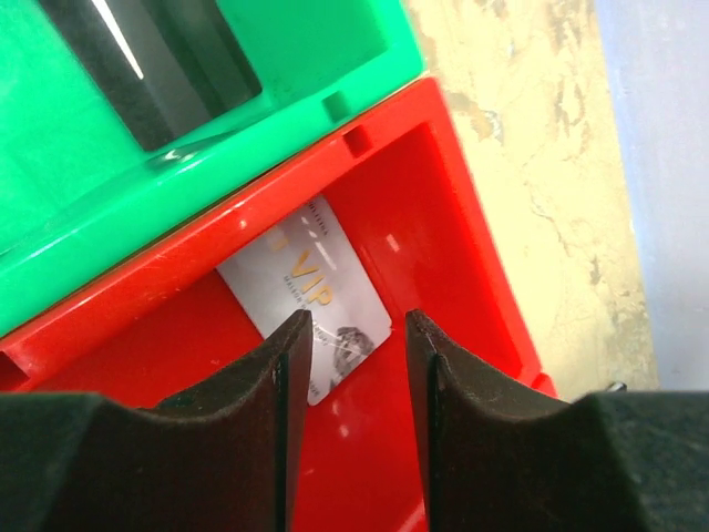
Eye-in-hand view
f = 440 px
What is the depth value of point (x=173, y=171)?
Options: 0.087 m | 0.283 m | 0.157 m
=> 0.087 m
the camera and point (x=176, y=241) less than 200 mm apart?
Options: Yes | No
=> Yes
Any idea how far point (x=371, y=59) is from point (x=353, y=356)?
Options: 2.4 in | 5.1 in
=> 5.1 in
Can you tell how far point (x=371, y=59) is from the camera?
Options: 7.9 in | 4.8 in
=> 4.8 in
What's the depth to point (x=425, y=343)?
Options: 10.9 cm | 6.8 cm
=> 10.9 cm
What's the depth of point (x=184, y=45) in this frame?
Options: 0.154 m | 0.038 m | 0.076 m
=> 0.154 m
